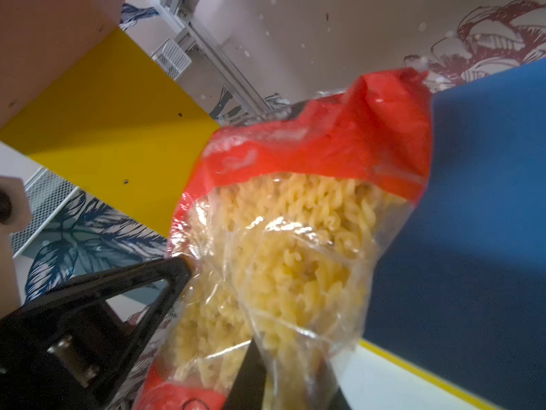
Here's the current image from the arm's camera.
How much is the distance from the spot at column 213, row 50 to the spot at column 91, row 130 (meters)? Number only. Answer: 0.367
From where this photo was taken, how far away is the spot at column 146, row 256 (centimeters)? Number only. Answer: 55.3
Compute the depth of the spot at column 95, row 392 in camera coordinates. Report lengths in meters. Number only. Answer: 0.130
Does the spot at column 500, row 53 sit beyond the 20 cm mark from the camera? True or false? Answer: True.
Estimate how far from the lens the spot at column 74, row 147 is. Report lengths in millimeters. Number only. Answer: 308
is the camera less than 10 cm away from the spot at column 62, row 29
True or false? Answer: False.
